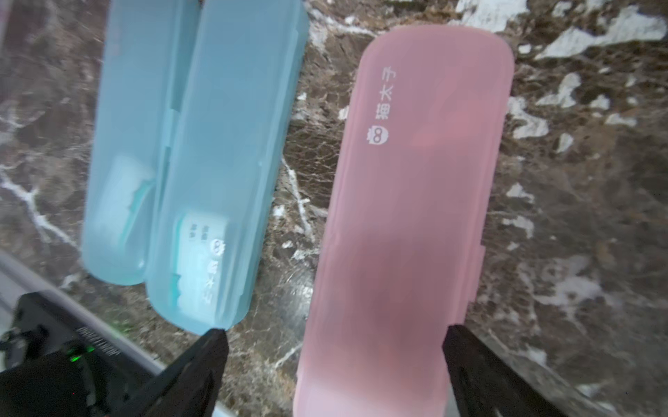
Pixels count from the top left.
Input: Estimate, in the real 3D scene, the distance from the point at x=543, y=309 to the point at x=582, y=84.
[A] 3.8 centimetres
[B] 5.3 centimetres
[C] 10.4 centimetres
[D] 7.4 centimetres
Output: [C] 10.4 centimetres
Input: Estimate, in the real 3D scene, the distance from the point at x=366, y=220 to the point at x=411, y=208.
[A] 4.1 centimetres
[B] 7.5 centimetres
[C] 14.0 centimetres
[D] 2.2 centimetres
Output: [D] 2.2 centimetres
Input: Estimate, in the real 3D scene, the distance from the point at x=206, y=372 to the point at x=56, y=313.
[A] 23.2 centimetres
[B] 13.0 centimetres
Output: [A] 23.2 centimetres
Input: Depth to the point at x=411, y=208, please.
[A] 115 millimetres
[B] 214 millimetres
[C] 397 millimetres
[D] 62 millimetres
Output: [A] 115 millimetres
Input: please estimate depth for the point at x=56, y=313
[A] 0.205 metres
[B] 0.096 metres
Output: [A] 0.205 metres
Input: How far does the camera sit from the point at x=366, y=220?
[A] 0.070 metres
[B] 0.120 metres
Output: [B] 0.120 metres
